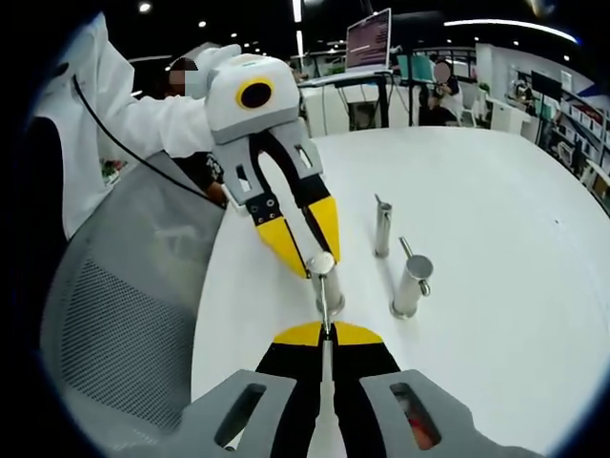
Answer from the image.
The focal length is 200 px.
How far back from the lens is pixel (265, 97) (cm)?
about 11.9 centimeters

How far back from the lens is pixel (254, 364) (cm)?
about 14.5 centimeters

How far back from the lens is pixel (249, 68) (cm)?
about 9.7 centimeters

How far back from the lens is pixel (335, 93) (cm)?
about 154.6 centimeters

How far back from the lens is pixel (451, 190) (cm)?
about 27.0 centimeters

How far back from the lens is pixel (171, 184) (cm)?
about 25.0 centimeters

